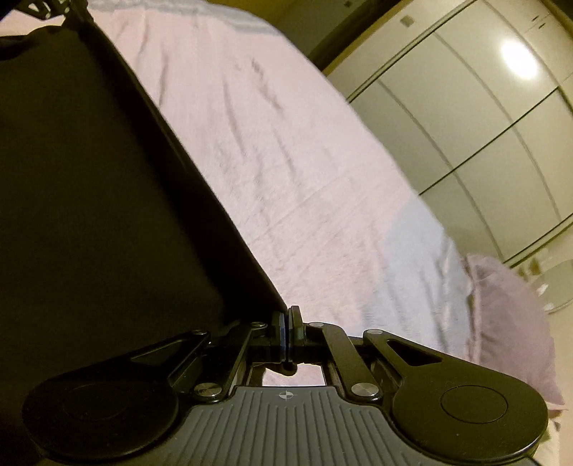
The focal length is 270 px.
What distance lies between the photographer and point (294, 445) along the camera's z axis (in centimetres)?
4.1

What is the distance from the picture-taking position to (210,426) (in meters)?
0.044

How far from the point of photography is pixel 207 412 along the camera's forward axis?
0.049 meters

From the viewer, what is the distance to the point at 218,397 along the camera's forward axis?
0.177ft

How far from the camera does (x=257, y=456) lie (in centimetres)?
3.8

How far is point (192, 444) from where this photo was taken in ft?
0.126

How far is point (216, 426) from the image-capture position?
0.147 ft

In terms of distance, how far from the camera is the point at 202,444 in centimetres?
3.9
